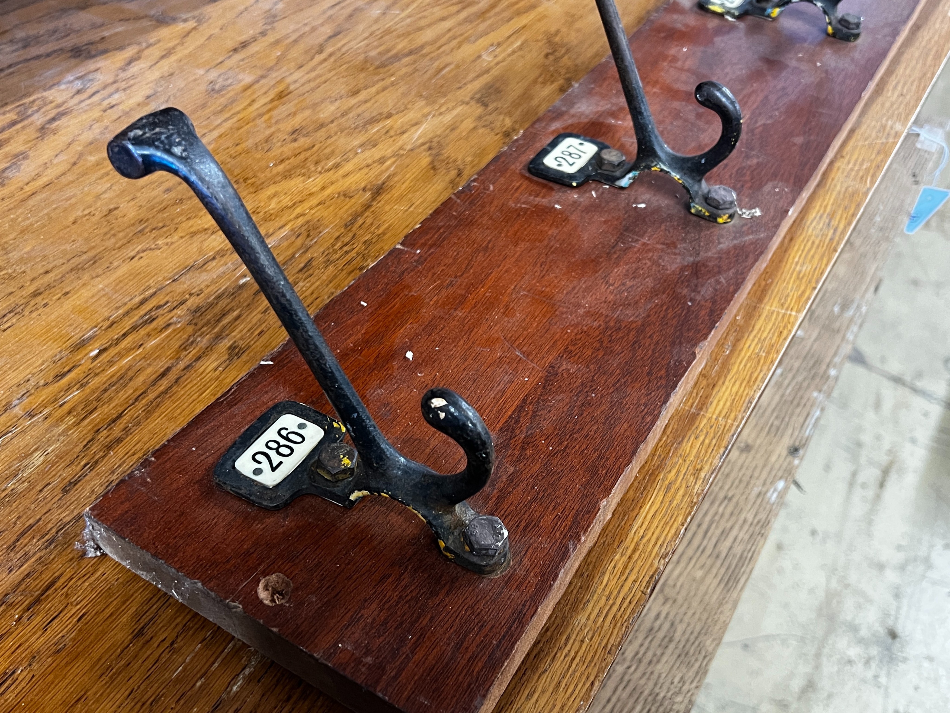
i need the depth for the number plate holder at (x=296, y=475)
about 41.3 centimetres
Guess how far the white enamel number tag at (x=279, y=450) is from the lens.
about 42.0 centimetres
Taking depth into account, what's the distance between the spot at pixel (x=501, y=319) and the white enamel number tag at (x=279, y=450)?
about 10.0 centimetres
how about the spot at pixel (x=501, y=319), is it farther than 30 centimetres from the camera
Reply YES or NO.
YES
